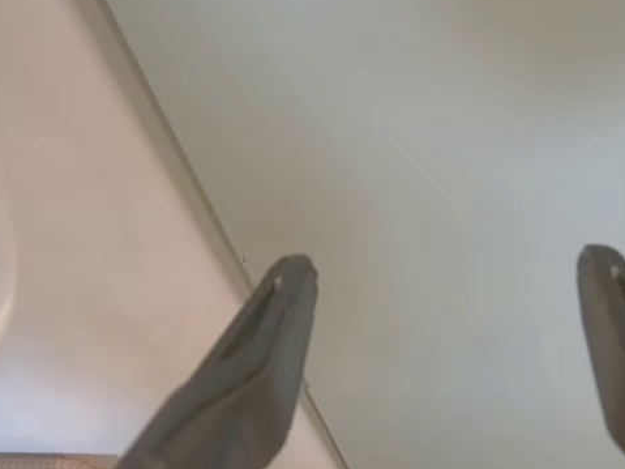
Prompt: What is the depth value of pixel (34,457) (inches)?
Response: 20.5 inches

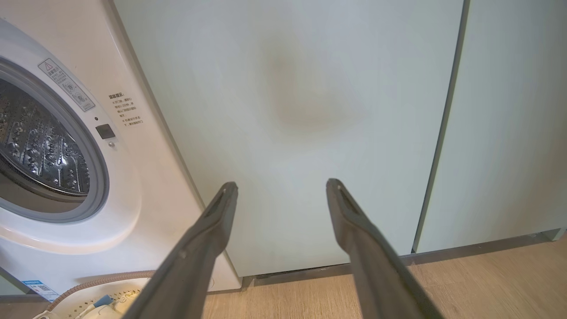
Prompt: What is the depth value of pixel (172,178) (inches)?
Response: 14.3 inches

